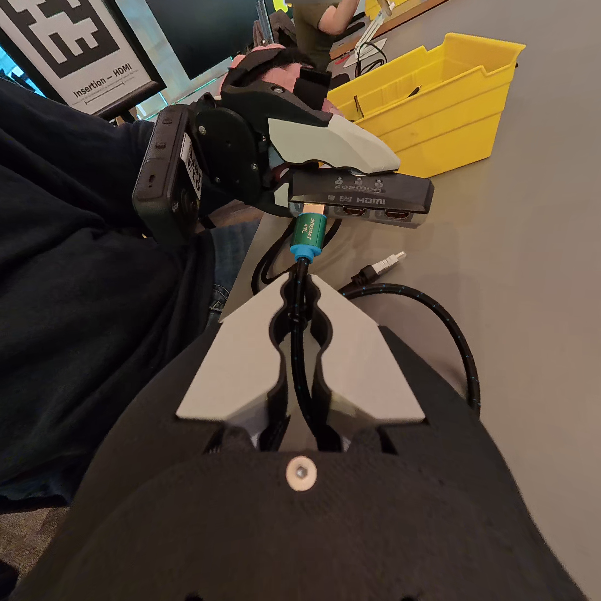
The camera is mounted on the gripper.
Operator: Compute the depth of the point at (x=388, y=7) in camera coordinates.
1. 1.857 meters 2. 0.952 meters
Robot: 2
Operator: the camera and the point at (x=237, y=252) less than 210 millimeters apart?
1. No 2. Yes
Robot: 1
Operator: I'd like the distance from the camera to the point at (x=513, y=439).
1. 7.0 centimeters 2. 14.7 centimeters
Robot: 2
